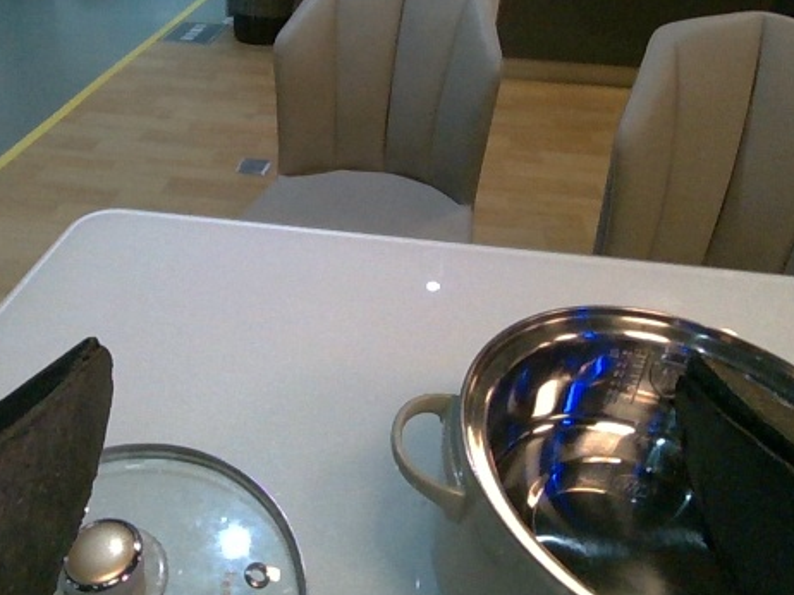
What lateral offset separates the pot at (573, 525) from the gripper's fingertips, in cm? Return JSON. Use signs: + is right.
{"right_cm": 14.5}
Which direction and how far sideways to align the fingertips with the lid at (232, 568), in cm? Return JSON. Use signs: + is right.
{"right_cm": -7.0}
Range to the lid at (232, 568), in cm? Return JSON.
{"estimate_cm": 43.9}
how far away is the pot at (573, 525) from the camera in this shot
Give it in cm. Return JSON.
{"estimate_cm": 42.9}
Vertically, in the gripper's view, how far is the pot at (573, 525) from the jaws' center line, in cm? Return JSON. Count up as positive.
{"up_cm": -30.8}
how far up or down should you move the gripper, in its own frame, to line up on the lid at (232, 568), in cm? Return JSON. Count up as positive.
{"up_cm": -34.1}
